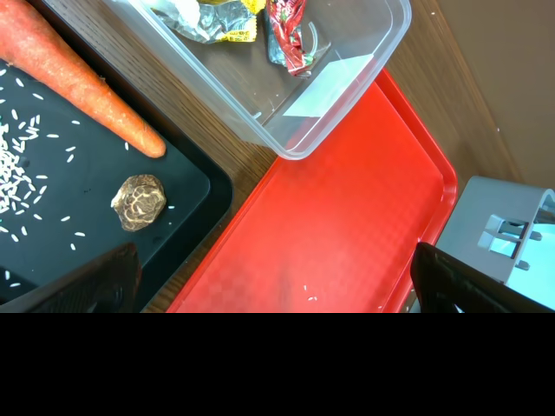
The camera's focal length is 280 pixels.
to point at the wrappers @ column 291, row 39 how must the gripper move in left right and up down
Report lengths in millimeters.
Right: 13 mm / up: 54 mm
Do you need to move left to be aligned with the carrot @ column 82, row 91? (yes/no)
Yes
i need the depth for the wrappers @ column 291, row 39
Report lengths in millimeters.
287 mm
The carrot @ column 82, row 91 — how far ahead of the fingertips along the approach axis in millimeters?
126 mm
